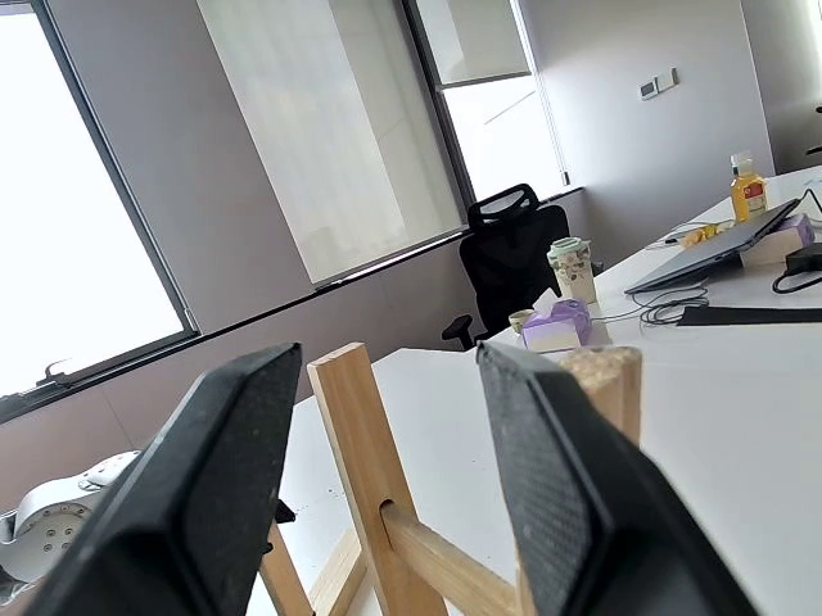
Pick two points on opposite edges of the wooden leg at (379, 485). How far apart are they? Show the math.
True size ≈ 3.5 cm
Opposite edges: (348, 495), (405, 478)
Size in pixels = √((405 − 348)² + (495 − 478)²) = 59 px
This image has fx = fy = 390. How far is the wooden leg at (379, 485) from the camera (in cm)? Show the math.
Depth = focal length × true size ÷ size in pixels = 390 × 3.5 ÷ 59 = 23.1 cm
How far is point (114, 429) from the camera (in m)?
1.266
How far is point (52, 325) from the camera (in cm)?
127.8
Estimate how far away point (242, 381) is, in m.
0.074
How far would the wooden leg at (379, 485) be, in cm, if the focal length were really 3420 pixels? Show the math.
Depth = focal length × true size ÷ size in pixels = 3420 × 3.5 ÷ 59 = 202.9 cm
